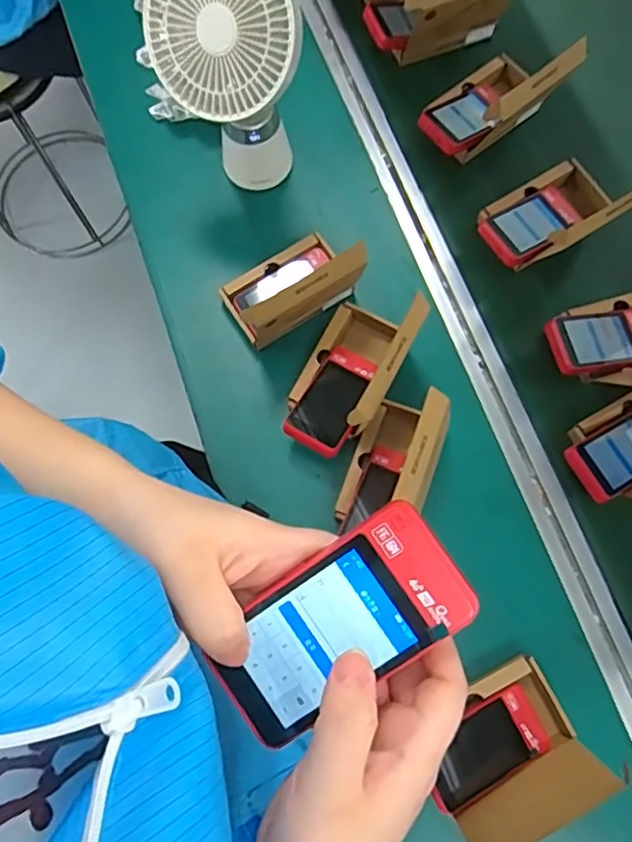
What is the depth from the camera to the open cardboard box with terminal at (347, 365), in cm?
64.3
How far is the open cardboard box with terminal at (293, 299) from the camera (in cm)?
66.7
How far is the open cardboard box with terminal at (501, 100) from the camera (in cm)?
75.0
